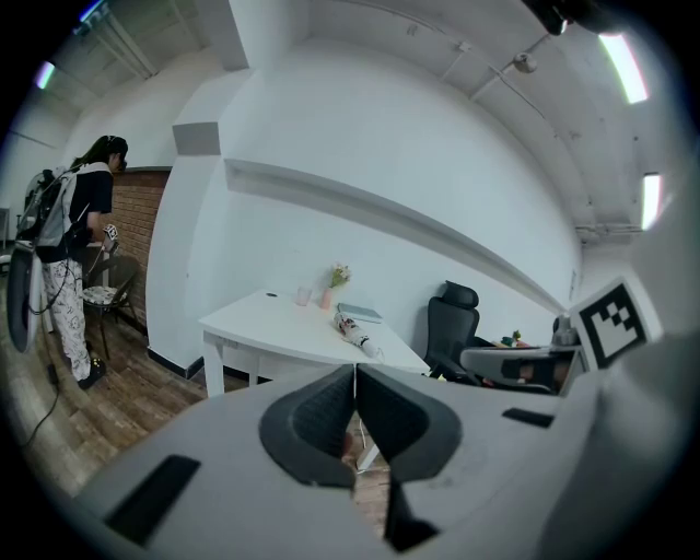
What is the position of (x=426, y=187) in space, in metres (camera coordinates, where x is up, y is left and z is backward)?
(0.584, -0.478, -0.916)

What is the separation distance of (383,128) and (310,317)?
1.230 metres

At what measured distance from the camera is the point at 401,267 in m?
1.105

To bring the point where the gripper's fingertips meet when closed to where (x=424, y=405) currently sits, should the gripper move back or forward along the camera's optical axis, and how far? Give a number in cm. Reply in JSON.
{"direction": "back", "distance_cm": 5.7}

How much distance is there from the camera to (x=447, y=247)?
1141 millimetres

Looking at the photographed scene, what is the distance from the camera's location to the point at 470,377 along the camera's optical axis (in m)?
1.085

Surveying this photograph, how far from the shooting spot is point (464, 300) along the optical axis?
1087 millimetres

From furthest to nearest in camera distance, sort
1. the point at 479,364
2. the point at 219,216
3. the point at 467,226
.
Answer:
the point at 467,226
the point at 219,216
the point at 479,364

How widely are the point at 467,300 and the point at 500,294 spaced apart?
0.609 m

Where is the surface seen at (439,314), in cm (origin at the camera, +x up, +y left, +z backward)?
(-24.7, -61.8, -106.1)

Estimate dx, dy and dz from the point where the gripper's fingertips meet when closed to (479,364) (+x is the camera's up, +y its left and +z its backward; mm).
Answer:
(-33, -121, -19)

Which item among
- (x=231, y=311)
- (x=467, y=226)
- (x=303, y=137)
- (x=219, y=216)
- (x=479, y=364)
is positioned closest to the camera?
(x=479, y=364)

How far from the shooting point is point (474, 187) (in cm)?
97.2

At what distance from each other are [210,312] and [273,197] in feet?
2.993

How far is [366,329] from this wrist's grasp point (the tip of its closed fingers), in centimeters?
72.7

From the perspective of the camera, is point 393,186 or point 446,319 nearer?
point 393,186

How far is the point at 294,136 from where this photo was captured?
2.537ft

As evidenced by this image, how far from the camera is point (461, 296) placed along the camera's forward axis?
1083 mm

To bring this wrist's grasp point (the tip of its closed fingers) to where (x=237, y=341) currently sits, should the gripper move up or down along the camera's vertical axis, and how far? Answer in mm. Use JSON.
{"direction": "down", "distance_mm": 143}

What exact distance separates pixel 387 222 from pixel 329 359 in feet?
2.997

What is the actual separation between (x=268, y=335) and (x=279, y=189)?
912 millimetres

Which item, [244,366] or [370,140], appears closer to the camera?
[370,140]

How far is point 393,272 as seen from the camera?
3.608ft

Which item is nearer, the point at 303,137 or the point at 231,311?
the point at 231,311

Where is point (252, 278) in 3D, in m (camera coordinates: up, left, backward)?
(0.005, 0.642, -0.981)

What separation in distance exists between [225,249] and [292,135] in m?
0.841

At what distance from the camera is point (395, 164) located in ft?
2.867
